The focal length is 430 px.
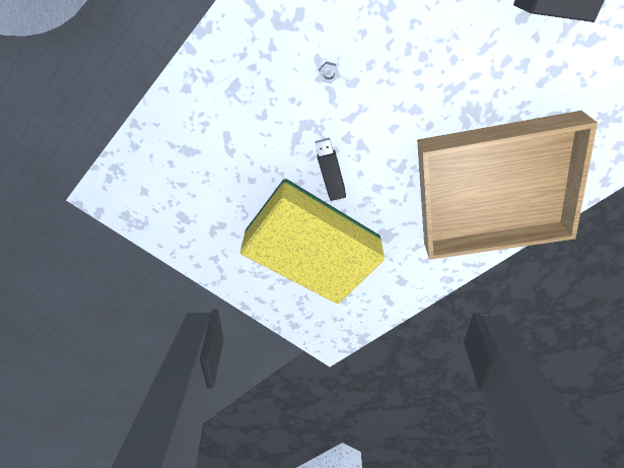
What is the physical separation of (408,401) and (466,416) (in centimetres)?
26.3

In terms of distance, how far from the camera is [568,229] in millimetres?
376

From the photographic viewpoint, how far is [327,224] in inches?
14.10

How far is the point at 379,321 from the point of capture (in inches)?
18.69

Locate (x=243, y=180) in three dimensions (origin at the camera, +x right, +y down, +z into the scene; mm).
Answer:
(-59, -46, 373)

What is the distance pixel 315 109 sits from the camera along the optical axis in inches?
13.16

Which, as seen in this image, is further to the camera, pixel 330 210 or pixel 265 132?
pixel 330 210

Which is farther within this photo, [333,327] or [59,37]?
[333,327]

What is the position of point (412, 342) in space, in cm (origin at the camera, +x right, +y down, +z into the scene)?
(34.2, 36.9, 148.0)

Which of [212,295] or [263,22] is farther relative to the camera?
[212,295]

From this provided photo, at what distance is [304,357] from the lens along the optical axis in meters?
1.537

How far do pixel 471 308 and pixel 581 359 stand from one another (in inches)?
19.89

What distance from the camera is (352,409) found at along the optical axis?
67.89 inches

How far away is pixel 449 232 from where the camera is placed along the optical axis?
39.9 cm

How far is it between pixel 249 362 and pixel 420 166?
31.5 cm

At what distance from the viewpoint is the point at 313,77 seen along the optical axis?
0.320 meters

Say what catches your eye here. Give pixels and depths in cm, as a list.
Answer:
- tray [504,184]: 36.7 cm
- plug [330,170]: 35.4 cm
- sponge [312,243]: 36.8 cm
- nut [331,78]: 31.5 cm

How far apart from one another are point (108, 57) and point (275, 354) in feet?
1.151
